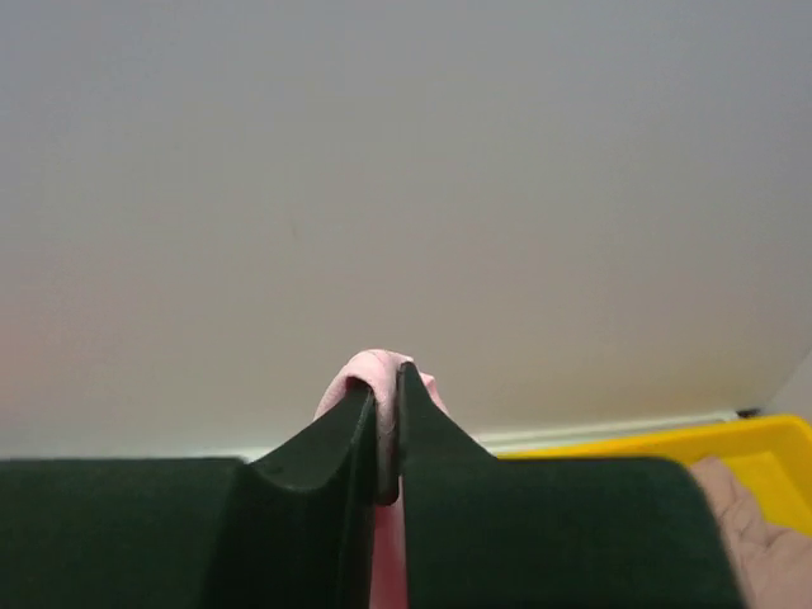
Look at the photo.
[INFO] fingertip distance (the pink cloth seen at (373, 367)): 1.7 centimetres
